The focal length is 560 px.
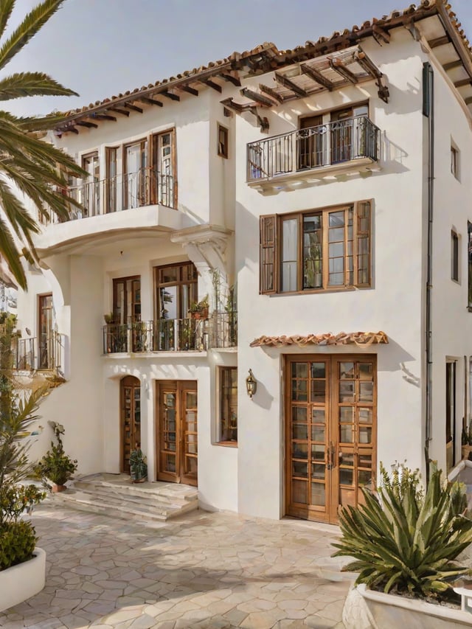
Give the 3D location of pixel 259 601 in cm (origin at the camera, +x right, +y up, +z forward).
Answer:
(35, -421, 829)

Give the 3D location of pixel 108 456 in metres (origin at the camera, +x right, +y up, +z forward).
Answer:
(-3.64, -4.07, 16.14)

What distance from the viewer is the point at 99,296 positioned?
1664 centimetres

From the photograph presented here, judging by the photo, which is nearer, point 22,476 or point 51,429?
point 22,476

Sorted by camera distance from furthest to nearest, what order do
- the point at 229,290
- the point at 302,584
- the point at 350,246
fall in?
the point at 229,290 > the point at 350,246 > the point at 302,584

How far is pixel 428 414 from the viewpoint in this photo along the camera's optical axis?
10.5m

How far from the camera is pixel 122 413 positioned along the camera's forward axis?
53.3 ft

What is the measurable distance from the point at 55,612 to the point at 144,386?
7425 mm

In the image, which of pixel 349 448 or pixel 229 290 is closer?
pixel 349 448

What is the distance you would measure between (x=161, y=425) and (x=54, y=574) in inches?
227

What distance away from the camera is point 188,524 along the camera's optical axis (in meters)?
12.1

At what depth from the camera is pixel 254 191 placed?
41.0 feet

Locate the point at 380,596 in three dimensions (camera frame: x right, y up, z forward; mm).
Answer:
(1750, -3428, 6852)

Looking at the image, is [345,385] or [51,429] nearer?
[345,385]

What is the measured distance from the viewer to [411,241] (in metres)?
10.6

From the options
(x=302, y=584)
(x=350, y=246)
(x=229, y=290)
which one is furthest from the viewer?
(x=229, y=290)

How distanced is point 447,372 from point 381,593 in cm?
652

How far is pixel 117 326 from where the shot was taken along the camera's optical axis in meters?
15.9

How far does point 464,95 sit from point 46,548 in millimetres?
13485

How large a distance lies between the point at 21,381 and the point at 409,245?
38.1 feet

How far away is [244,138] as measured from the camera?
41.8ft

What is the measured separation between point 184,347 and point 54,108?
25.6 ft

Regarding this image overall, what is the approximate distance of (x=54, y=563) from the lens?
32.9ft
